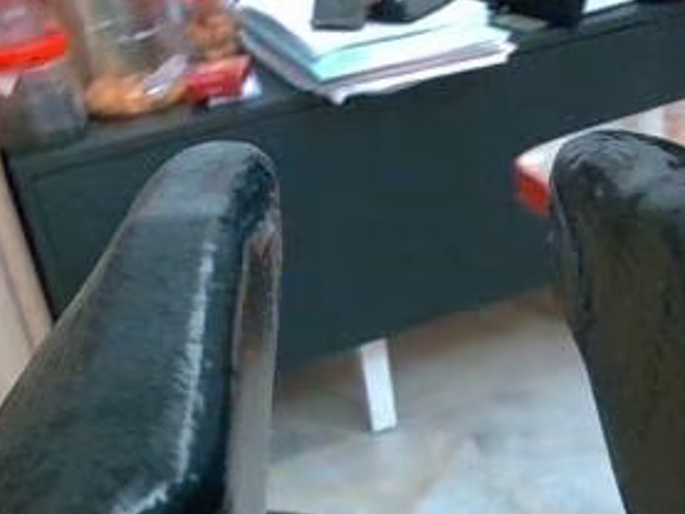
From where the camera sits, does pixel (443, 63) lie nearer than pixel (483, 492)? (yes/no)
Yes
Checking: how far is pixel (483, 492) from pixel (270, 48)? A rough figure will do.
60 cm
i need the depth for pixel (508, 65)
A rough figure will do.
111 cm
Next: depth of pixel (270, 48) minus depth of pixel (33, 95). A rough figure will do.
15 cm
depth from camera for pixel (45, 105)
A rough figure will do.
100 cm
